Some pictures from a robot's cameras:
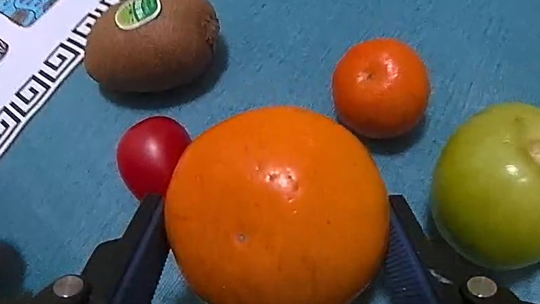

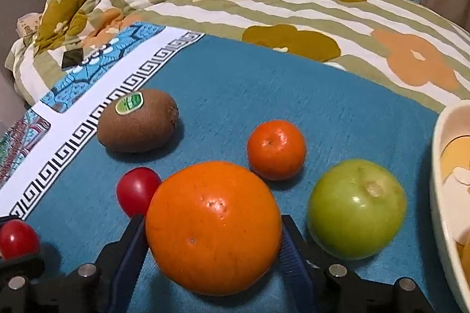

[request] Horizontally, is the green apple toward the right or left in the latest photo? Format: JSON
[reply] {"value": "right"}
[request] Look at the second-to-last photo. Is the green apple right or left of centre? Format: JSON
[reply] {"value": "right"}
